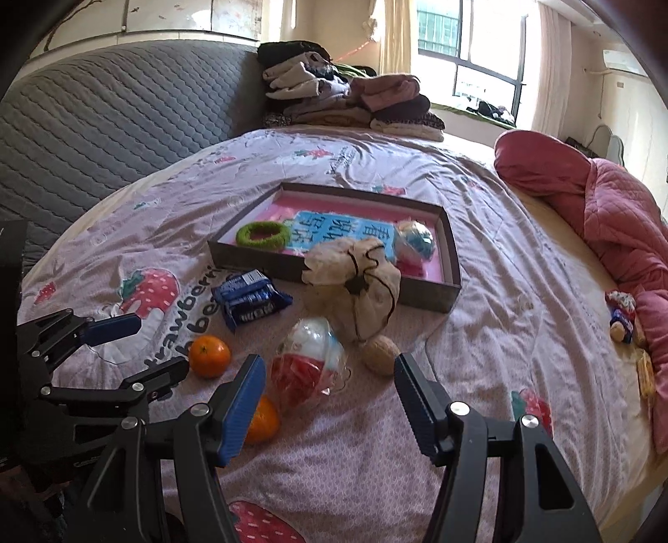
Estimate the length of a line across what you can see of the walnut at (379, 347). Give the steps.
Real span ≈ 3.1 cm
Endpoints: (371, 371), (384, 335)
Span in pixels = sqrt((384 - 371)^2 + (371 - 335)^2) = 38 px
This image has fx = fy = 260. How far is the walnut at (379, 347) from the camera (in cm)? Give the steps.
Depth = focal length * real span / span in pixels = 260 * 3.1 / 38 = 21.2 cm
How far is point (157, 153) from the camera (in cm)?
65.1
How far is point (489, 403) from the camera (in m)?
0.175
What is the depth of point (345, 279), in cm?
21.3
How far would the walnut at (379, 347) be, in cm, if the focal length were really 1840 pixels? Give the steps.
Depth = focal length * real span / span in pixels = 1840 * 3.1 / 38 = 150.1 cm
